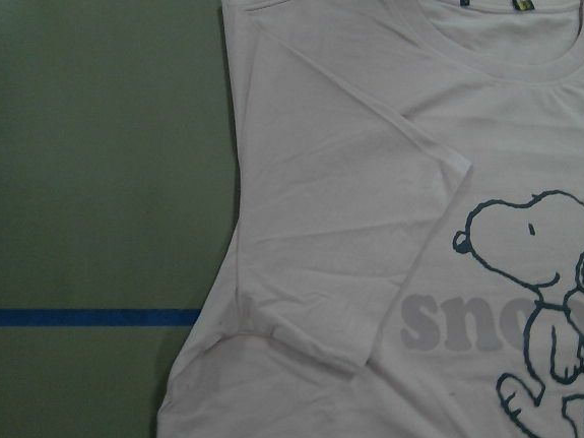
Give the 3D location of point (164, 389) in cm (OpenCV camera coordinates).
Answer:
(-7.4, 9.9, 27.4)

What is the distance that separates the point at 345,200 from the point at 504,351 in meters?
0.14

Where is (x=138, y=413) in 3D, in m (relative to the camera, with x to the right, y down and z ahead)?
(-0.087, 0.111, 0.269)

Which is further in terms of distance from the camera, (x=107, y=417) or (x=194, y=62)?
(x=194, y=62)

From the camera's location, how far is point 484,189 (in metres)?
0.34

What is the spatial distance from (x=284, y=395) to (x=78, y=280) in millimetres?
141

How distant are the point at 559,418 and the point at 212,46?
0.34m

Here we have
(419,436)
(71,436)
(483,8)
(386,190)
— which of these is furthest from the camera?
(483,8)

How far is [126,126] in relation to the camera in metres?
0.31

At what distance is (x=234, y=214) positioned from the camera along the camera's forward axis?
0.31m

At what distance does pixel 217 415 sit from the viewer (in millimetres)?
271

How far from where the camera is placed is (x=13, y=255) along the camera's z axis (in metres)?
0.28

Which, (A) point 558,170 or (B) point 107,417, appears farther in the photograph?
(A) point 558,170

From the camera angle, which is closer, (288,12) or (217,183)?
(217,183)

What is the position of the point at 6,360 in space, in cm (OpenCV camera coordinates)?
(-16.2, 8.0, 26.6)

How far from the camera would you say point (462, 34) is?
1.227 feet

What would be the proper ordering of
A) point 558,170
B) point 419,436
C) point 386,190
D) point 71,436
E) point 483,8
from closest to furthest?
point 71,436, point 419,436, point 386,190, point 558,170, point 483,8

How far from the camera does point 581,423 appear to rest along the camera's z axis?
30.3 centimetres

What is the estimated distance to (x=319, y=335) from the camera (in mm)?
294

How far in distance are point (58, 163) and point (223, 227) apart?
11.3 centimetres

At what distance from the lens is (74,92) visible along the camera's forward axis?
315 mm

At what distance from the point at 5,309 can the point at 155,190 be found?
11.1 centimetres

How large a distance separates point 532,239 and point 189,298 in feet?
0.78
